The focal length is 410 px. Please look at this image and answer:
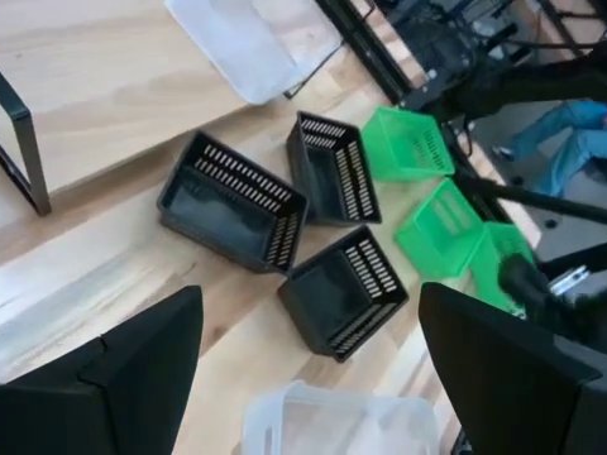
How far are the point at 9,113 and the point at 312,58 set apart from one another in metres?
0.57

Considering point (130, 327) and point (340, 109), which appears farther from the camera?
point (340, 109)

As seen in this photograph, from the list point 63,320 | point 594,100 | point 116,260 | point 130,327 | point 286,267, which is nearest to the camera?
point 130,327

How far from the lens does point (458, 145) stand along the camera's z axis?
847 millimetres

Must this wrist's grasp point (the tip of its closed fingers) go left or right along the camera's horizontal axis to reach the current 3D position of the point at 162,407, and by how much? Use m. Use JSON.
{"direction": "left", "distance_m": 0.029}

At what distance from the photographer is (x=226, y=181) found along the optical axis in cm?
49.3

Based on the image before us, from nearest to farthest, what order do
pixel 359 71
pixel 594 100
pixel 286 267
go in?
pixel 286 267 → pixel 594 100 → pixel 359 71

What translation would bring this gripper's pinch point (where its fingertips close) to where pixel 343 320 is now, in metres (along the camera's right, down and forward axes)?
(0.048, 0.099, 0.421)

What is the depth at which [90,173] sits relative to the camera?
364 mm

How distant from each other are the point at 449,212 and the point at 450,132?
207 millimetres

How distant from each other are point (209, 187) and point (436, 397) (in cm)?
42.1

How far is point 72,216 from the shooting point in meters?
0.38

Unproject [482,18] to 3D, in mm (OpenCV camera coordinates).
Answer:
(1218, -1434, 2894)

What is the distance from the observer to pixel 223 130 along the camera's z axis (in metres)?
0.54

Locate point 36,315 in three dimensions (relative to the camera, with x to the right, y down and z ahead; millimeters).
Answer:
(-232, 76, 335)

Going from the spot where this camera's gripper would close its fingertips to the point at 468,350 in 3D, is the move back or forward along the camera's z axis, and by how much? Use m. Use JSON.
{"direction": "back", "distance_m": 0.024}

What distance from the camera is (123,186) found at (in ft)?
1.39

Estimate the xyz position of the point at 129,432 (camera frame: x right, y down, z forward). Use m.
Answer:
(-0.028, 0.033, 0.064)

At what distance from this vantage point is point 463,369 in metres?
0.09

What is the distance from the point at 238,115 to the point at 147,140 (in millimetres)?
180

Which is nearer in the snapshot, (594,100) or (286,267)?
(286,267)

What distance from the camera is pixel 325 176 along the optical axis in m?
0.62

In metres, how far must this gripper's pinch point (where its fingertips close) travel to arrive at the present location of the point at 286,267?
0.33

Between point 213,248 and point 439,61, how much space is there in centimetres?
253.5

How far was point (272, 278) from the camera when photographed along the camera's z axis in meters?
0.49

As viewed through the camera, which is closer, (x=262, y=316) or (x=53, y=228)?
(x=53, y=228)

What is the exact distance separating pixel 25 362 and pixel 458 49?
3.07 m
